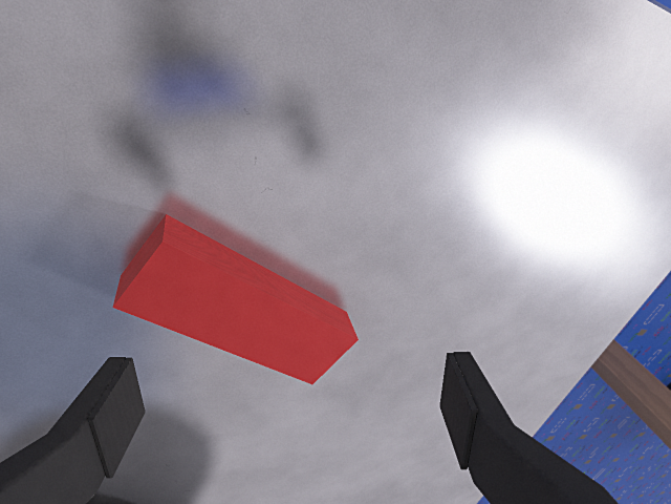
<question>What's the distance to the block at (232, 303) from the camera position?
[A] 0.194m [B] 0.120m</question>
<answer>[A]</answer>
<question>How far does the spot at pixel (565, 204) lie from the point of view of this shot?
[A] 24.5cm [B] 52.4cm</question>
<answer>[A]</answer>
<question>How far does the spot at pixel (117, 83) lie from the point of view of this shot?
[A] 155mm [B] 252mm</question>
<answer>[A]</answer>
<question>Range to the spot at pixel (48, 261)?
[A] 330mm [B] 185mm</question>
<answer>[B]</answer>
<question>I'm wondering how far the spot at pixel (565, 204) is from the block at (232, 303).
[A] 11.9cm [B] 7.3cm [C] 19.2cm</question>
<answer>[C]</answer>
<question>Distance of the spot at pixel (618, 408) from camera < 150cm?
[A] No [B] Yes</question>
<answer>[A]</answer>
